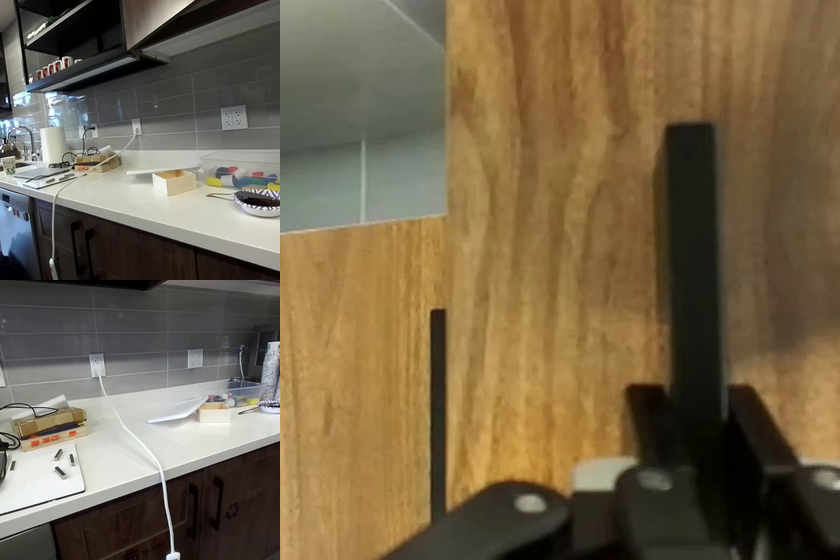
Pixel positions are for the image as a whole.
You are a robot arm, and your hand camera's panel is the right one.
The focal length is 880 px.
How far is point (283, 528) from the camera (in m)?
0.444
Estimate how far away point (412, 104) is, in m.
0.727
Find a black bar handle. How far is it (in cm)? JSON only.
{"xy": [691, 245], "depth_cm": 15.8}
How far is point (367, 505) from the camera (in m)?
0.429
